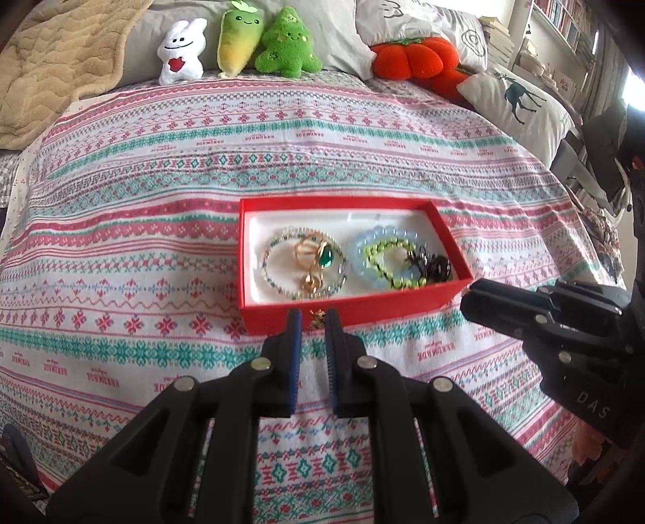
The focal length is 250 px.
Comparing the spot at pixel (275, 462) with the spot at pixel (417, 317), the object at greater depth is the spot at pixel (417, 317).
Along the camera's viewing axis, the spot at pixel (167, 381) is 134 mm out.
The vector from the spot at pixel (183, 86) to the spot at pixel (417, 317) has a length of 494 mm.
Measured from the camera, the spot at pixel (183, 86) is 322 mm away.
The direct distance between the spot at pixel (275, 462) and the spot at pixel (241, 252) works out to 148 mm.
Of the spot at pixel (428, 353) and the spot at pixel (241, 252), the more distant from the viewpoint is the spot at pixel (428, 353).
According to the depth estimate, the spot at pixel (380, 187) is 276 mm from the camera.
